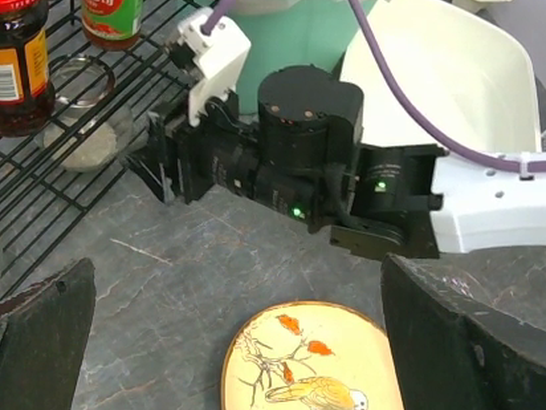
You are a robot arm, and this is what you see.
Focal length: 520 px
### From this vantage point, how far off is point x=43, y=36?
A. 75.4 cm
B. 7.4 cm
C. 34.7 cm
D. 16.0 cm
C. 34.7 cm

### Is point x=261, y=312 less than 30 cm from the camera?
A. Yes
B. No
B. No

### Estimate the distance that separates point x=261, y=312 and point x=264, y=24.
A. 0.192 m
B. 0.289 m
B. 0.289 m

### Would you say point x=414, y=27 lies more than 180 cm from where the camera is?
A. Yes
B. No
B. No

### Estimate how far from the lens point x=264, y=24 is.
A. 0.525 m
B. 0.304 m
A. 0.525 m

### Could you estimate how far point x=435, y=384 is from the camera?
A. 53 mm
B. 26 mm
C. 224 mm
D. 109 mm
D. 109 mm

